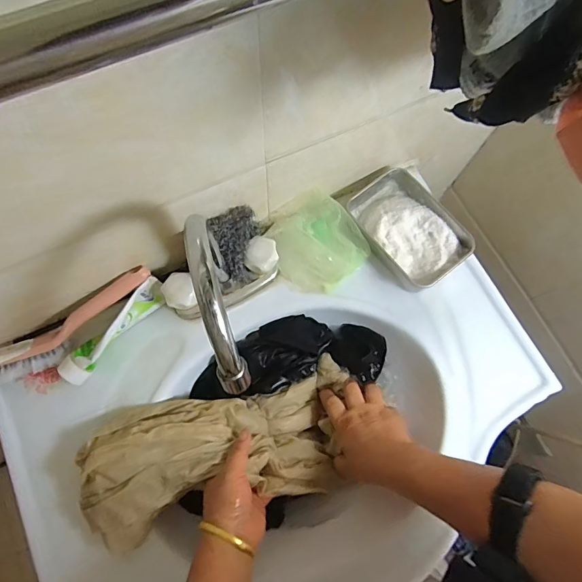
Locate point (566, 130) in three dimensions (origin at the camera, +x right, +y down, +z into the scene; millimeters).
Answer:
(128, -74, 193)

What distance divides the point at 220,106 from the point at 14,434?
1.393 ft

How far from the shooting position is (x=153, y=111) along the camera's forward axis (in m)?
0.290

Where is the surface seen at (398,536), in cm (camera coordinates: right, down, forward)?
(12.1, 27.6, 46.9)

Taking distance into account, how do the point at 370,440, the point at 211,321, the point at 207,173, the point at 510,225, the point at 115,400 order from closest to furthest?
1. the point at 211,321
2. the point at 207,173
3. the point at 370,440
4. the point at 115,400
5. the point at 510,225

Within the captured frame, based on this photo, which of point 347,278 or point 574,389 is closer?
point 347,278

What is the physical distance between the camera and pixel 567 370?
697mm

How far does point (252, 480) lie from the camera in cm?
44.0

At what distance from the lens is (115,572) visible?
450 mm

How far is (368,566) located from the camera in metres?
0.457

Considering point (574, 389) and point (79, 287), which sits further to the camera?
point (574, 389)

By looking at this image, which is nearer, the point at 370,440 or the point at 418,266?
the point at 370,440

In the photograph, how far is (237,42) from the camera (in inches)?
10.61

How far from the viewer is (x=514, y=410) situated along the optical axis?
1.612 ft

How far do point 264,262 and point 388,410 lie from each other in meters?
0.228

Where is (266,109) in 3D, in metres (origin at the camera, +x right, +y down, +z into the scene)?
(-0.020, -0.148, 0.341)

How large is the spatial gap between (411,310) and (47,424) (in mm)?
455

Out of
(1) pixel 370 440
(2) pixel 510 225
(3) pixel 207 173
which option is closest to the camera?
(3) pixel 207 173

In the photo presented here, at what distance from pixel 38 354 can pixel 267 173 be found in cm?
32.6

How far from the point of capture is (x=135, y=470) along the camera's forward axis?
0.423 m

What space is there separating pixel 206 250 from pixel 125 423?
0.841ft

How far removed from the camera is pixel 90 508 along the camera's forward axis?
424 mm

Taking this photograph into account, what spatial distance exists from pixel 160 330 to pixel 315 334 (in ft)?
0.651
